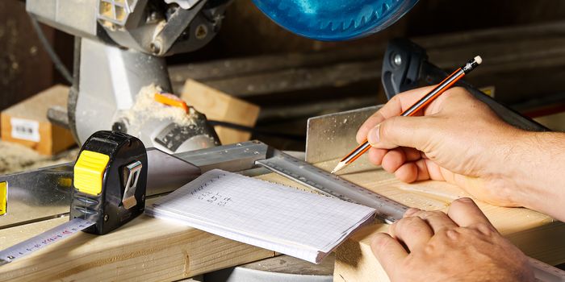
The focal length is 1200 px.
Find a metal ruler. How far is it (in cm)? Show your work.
Location: (332, 185)
Edges: (256, 161), (403, 214)
Apparent size = √((403 - 256)² + (214 - 161)²) = 156 px
True size ≈ 13.6 cm
Depth = focal length · true size / apparent size = 1200 · 13.6 / 156 = 104.6 cm
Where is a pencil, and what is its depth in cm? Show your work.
Location: (416, 107)
Edges: (332, 172), (480, 57)
Apparent size = √((480 - 332)² + (172 - 57)²) = 187 px
True size ≈ 16.7 cm
Depth = focal length · true size / apparent size = 1200 · 16.7 / 187 = 107.2 cm
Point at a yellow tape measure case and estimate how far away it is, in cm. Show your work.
Location: (109, 180)
Edges: (98, 234), (119, 132)
Apparent size = √((119 - 98)² + (234 - 132)²) = 104 px
True size ≈ 8.0 cm
Depth = focal length · true size / apparent size = 1200 · 8.0 / 104 = 92.3 cm
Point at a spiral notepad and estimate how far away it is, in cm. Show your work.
Location: (263, 214)
Edges: (147, 208), (371, 219)
Apparent size = √((371 - 147)² + (219 - 208)²) = 224 px
True size ≈ 17.9 cm
Depth = focal length · true size / apparent size = 1200 · 17.9 / 224 = 95.9 cm
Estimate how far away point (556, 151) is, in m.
1.007
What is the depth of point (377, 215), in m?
0.989
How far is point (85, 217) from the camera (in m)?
0.933
